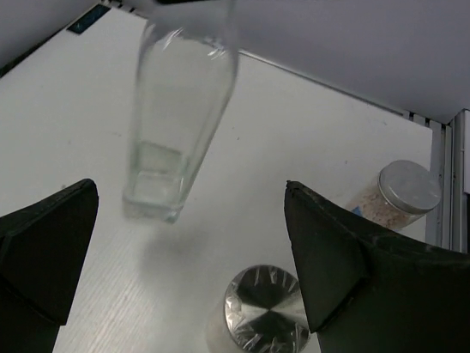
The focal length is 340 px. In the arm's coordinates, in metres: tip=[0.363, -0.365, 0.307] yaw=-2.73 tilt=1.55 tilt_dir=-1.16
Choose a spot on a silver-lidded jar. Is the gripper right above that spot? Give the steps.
Silver-lidded jar: pixel (268, 319)
Spot straight below the gripper: (173, 323)
Offset right in the picture ≈ 0.067 m
Offset up in the picture ≈ -0.024 m
Picture right, in the arm's axes = (cos(yaw), sin(yaw)) = (cos(-2.73), sin(-2.73)) = (-0.916, -0.400)
Picture up, in the arm's axes = (-sin(yaw), cos(yaw)) = (0.400, -0.916)
Move = offset right × picture right + offset up × picture up = 0.067 × (-0.916, -0.400) + (-0.024) × (0.400, -0.916) = (-0.071, -0.005) m
New position = tip + move = (0.363, -0.365) + (-0.071, -0.005) = (0.292, -0.370) m
Length of the move = √((-0.071)² + (-0.005)²) = 0.071 m
Lined up (within 0.02 m)? 0.071 ≥ 0.02, so no
